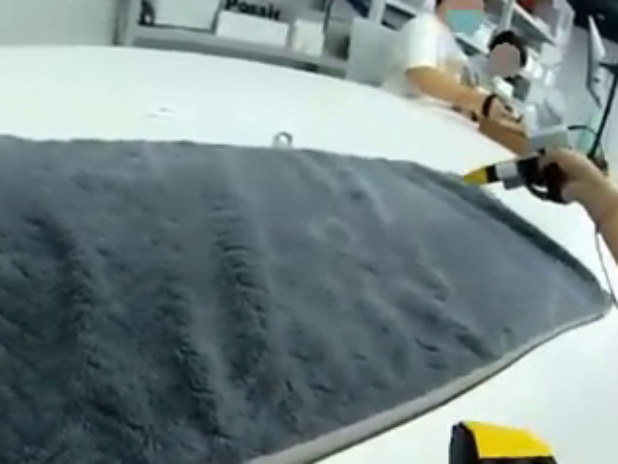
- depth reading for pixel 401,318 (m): 0.26
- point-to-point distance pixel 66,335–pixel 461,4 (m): 1.76
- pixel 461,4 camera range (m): 1.41
